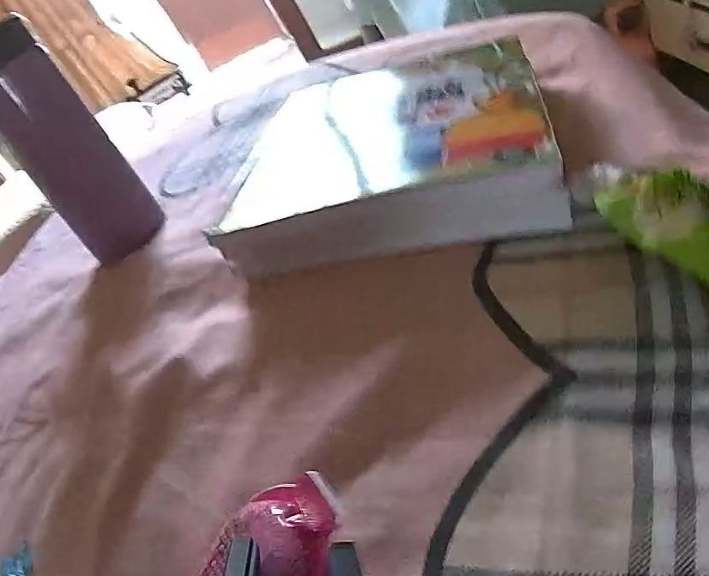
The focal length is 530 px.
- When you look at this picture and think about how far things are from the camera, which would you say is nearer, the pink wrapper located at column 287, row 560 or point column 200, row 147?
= pink wrapper located at column 287, row 560
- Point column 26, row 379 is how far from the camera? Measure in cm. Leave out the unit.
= 28.2
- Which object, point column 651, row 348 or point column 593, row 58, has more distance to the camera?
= point column 593, row 58
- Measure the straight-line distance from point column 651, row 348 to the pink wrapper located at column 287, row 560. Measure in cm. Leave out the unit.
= 12.4
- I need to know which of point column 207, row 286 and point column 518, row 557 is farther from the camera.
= point column 207, row 286
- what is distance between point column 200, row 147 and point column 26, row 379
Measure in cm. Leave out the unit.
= 26.0
